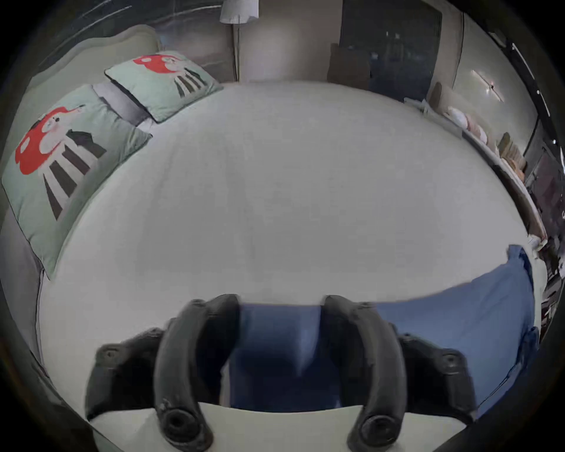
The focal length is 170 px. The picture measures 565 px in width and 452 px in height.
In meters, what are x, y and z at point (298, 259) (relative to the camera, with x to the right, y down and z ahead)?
(0.013, 0.028, 0.136)

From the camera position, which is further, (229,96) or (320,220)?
(229,96)

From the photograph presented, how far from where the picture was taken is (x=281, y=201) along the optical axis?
17.2 cm

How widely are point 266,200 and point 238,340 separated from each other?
5.15 inches

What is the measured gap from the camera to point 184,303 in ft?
0.37

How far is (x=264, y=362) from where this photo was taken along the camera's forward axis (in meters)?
0.08

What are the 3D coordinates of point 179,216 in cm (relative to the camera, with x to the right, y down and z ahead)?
(-11.4, -1.0, 16.3)

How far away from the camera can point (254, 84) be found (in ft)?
2.01

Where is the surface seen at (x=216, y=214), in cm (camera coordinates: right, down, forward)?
(-6.8, -1.1, 16.3)

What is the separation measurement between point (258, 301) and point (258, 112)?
0.39m

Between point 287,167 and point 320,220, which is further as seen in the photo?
point 287,167

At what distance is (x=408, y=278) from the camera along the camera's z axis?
12.1 cm

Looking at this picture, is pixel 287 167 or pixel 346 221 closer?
pixel 346 221

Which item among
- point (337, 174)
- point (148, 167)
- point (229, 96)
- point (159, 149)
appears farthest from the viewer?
point (229, 96)

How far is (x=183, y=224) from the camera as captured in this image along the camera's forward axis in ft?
0.51

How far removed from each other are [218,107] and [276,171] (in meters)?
0.38

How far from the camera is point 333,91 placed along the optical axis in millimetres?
526

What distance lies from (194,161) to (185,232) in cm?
13.1

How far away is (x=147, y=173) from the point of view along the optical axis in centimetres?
21.7

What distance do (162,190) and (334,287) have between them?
9.34 inches

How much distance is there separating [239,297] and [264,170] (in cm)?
15.0

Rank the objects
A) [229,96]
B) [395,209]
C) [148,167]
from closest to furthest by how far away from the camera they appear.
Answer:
[395,209], [148,167], [229,96]

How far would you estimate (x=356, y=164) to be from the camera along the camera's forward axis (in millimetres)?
212
